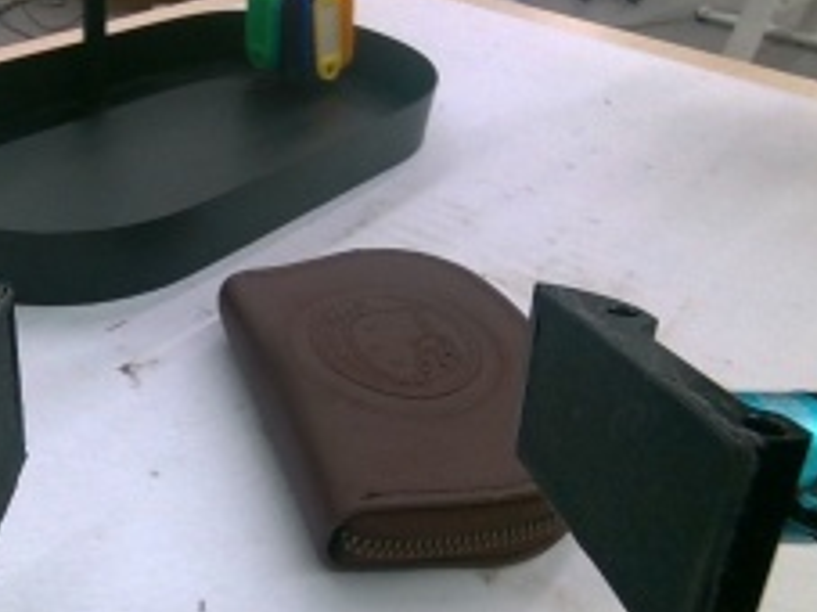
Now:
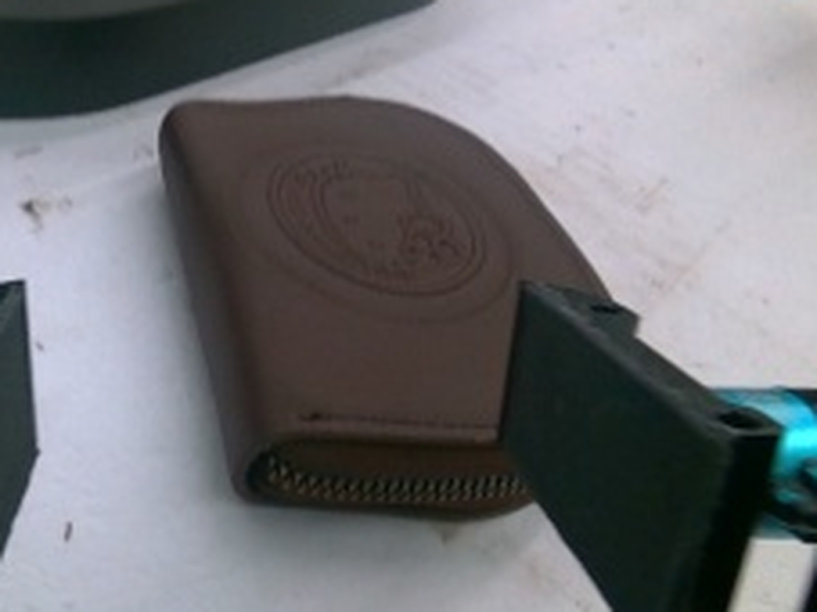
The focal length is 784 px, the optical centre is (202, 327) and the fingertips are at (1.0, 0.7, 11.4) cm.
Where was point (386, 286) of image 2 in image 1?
[410, 393]
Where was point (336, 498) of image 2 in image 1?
[397, 556]
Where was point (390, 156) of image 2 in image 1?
[398, 293]
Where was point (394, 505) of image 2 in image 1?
[443, 558]
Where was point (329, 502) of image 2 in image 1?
[392, 560]
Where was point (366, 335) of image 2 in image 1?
[400, 432]
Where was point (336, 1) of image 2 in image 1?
[339, 170]
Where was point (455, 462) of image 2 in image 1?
[485, 516]
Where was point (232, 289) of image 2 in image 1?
[295, 412]
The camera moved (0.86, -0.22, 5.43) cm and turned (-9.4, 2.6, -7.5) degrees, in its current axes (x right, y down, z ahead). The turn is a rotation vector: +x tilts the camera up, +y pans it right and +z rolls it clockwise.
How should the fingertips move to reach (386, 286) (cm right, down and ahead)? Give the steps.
Same point in image 1: (410, 393)
Lens distortion: small
Corrected for the turn = (410, 393) rotated by (9.4, -2.6, 7.5) degrees = (370, 288)
Disparity in x = 370 − 386 = -16 px
Pixels from centre = 370 − 202 = 168 px
Depth = (focal length × move right − pixels from centre × move ahead) ÷ disparity = (784 × 0.86 − 168 × 5.43) ÷ (-16) = (674.24 − 912.24) ÷ (-16) = -238 ÷ (-16) = 14.9 cm
Right of the camera = (x − centre x) × depth ÷ focal length = (386 − 202) × 14.9 ÷ 784 = 3.5 cm
Down from the camera = (y − centre y) × depth ÷ focal length = (286 − 327) × 14.9 ÷ 784 = -0.8 cm
Offset = (right, down, depth) − fingertips = (3.5, -0.8, 14.9) − (1.0, 0.7, 11.4) = (2.5, -1.5, 3.5) cm
Would closing now pinch that exact spot? no
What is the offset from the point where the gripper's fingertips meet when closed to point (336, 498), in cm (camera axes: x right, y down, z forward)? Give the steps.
Same point in image 1: (397, 556)
Lens distortion: small
Corrected for the turn = (397, 556) rotated by (9.4, -2.6, 7.5) degrees = (332, 440)
Disparity in y = 440 − 498 = -58 px
Pixels from centre = 440 − 327 = 113 px
Depth = (focal length × move down − pixels from centre × move ahead) ÷ disparity = (784 × (-0.22) − 113 × 5.43) ÷ (-58) = (-172.48 − 613.59) ÷ (-58) = -786.07 ÷ (-58) = 13.6 cm
Right of the camera = (x − centre x) × depth ÷ focal length = (336 − 202) × 13.6 ÷ 784 = 2.3 cm
Down from the camera = (y − centre y) × depth ÷ focal length = (498 − 327) × 13.6 ÷ 784 = 3.0 cm
Offset = (right, down, depth) − fingertips = (2.3, 3.0, 13.6) − (1.0, 0.7, 11.4) = (1.3, 2.3, 2.2) cm
Would closing now pinch that exact spot? no
